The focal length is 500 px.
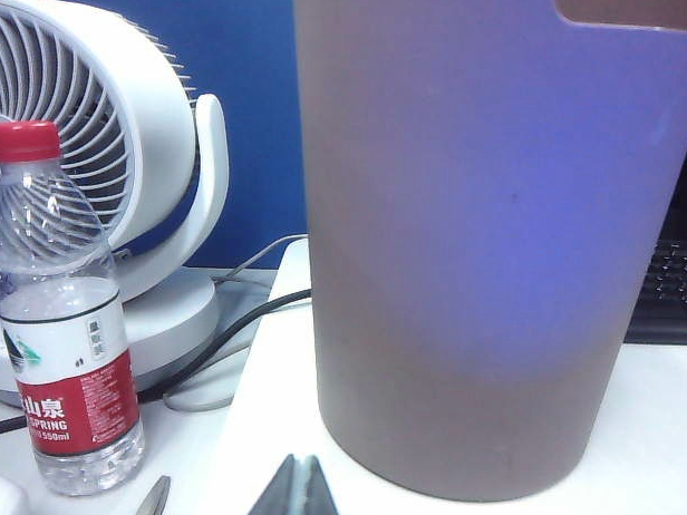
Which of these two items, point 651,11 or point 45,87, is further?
point 45,87

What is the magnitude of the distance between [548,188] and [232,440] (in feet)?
0.710

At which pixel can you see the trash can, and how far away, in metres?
(486,245), 0.193 metres

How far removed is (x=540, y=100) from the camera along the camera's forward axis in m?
0.168

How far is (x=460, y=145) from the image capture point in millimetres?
180

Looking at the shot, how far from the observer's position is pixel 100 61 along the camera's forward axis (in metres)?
0.333

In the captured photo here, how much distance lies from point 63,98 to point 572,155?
32.6cm

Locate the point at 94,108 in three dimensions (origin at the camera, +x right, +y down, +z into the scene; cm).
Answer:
(-17.0, -10.1, 34.9)

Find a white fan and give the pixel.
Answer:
(85, 166)

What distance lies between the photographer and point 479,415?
23.0 cm

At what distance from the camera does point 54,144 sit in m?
0.276

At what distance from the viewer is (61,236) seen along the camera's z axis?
0.924ft

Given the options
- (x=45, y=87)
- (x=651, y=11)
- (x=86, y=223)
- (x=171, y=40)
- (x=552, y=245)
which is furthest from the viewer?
(x=171, y=40)

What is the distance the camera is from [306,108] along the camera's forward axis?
227mm

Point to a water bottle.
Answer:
[57,312]

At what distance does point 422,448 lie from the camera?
24.6 cm

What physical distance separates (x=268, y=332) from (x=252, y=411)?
0.312 feet

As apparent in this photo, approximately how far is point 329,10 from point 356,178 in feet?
0.209

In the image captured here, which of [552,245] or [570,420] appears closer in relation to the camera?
[552,245]

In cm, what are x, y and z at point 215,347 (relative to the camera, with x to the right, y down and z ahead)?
(-11.0, 7.7, 43.7)
